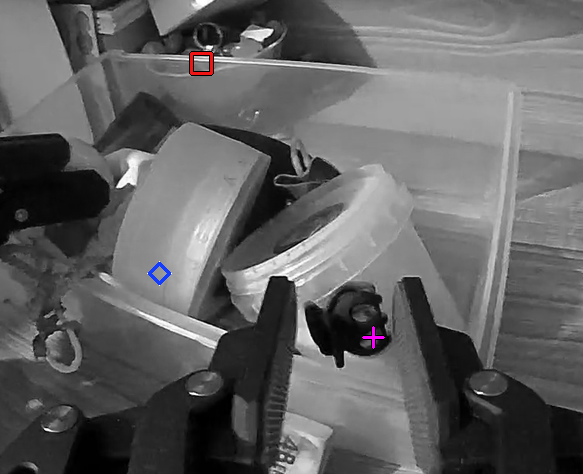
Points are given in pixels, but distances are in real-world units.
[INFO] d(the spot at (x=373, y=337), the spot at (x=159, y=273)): 0.065m
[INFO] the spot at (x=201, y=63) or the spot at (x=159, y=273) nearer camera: the spot at (x=159, y=273)
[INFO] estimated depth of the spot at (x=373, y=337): 0.125m
